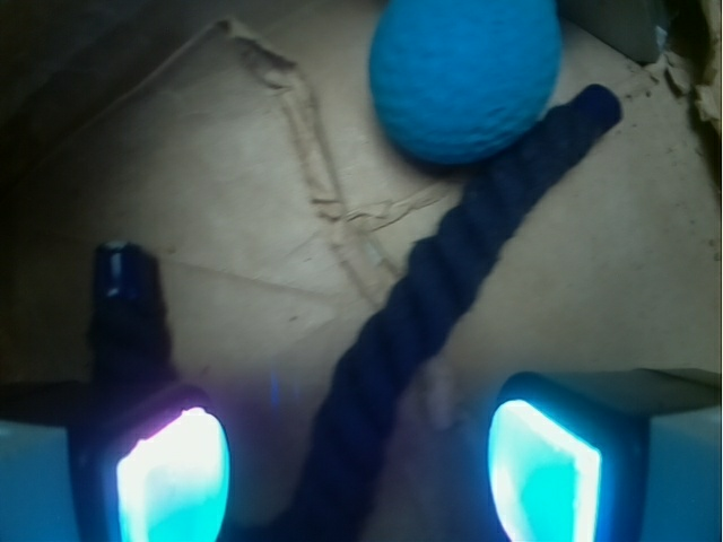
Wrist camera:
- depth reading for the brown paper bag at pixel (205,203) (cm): 10.3
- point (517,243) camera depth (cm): 10.2
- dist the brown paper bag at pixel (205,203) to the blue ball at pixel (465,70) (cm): 7.3
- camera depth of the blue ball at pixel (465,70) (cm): 6.9
